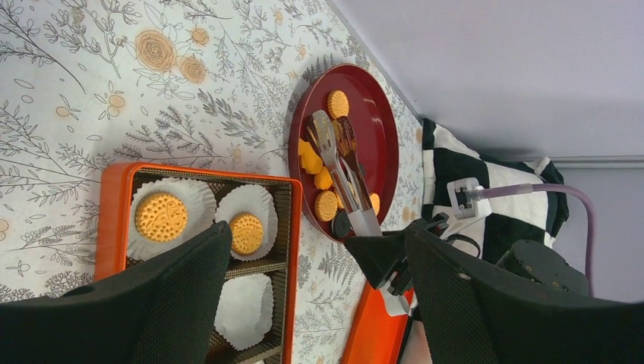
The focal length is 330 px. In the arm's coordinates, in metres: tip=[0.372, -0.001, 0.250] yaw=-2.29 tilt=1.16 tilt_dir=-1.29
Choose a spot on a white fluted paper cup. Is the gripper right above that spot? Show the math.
White fluted paper cup: pixel (190, 189)
Spot straight below the gripper: (116, 206)
Gap right in the picture ≈ 0.062 m
Gap up in the picture ≈ 0.016 m
Picture right, in the arm's axes = (cos(yaw), sin(yaw)) = (cos(-2.29), sin(-2.29)) = (-0.659, -0.752)
Picture up, in the arm's axes = (-sin(yaw), cos(yaw)) = (0.752, -0.659)
Move = gap right × picture right + gap up × picture up = 0.062 × (-0.659, -0.752) + 0.016 × (0.752, -0.659) = (-0.029, -0.057) m
New position = tip + move = (0.372, -0.001) + (-0.029, -0.057) = (0.343, -0.058) m
Length of the move = √((-0.029)² + (-0.057)²) = 0.064 m
Lined up (within 0.02 m)? 0.064 ≥ 0.02, so no
